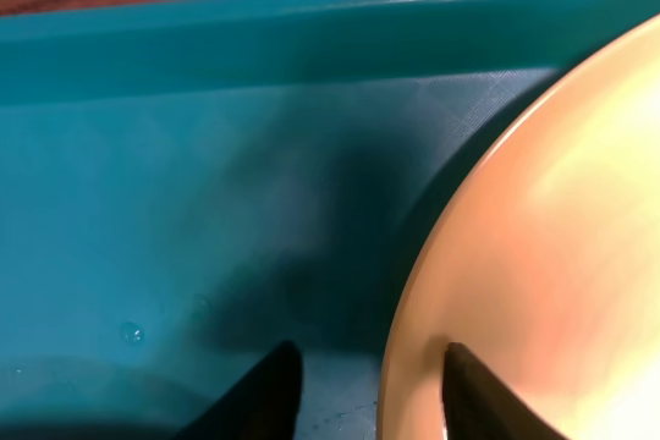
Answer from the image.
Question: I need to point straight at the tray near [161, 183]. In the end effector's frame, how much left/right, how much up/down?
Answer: left: 5 cm, up: 4 cm

